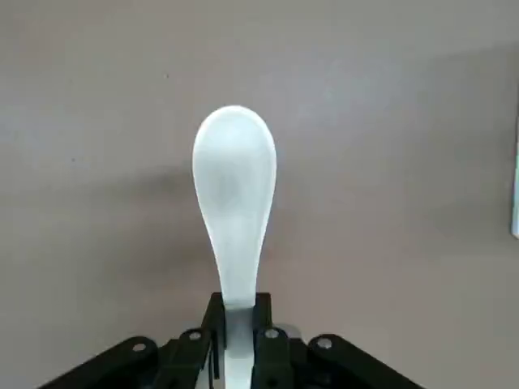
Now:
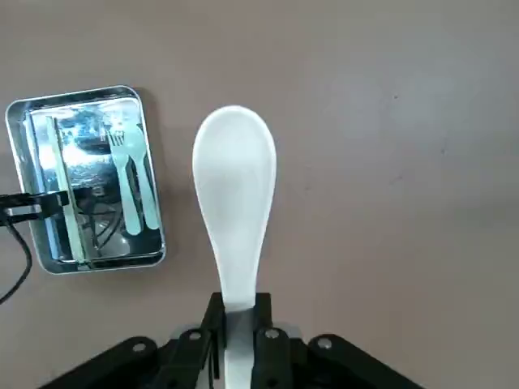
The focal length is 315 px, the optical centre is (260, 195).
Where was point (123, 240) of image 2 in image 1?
out of view
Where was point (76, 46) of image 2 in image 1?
out of view
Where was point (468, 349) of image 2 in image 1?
hidden
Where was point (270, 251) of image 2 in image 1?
[39, 255]
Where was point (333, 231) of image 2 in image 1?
[108, 233]
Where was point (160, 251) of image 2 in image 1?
out of view
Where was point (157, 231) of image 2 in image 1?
out of view
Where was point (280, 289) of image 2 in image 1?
[55, 299]
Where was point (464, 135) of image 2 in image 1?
hidden
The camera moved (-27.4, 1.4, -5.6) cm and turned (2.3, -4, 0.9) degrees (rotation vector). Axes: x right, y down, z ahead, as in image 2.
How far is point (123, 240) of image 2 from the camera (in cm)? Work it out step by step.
Match in image 1: out of view, so can't triangulate
Depth by eye ≈ 48.8 cm
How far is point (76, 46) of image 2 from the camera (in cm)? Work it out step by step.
Match in image 1: out of view, so can't triangulate
Depth by eye ≈ 45.2 cm
